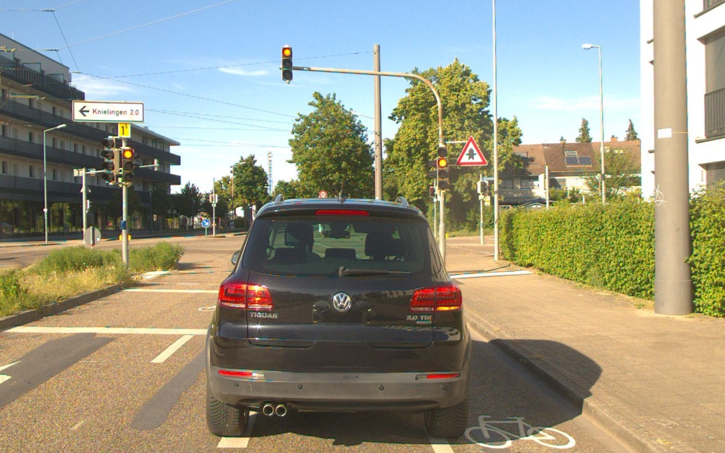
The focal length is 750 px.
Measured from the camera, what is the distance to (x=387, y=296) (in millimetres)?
4655

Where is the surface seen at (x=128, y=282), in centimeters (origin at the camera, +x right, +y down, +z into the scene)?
(-510, 117, 1629)

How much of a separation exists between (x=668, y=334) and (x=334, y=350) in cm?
588

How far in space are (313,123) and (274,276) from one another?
63.8 metres

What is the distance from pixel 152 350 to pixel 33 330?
2335 millimetres

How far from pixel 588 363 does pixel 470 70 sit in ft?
153

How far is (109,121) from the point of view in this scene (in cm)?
1908

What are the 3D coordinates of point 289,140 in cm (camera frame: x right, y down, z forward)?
(-702, -784, 7140)

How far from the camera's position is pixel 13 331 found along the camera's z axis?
988 centimetres

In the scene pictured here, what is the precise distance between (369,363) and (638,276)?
9.70m

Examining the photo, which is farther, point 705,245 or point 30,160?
point 30,160

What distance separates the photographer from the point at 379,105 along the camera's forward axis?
169 feet

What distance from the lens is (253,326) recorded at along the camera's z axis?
4.61 m

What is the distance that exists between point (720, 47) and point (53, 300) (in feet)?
49.0

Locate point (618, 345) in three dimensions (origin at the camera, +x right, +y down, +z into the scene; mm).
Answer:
(2870, 1273, 8448)

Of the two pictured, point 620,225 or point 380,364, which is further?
point 620,225

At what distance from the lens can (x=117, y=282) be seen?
1589 centimetres

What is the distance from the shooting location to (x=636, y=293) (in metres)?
13.5

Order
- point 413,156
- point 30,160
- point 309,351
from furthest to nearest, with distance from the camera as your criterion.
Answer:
point 30,160
point 413,156
point 309,351

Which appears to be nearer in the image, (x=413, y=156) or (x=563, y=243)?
(x=563, y=243)

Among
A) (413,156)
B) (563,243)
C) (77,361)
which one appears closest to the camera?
(77,361)

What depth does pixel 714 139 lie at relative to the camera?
1715cm

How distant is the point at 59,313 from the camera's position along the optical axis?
1174 centimetres
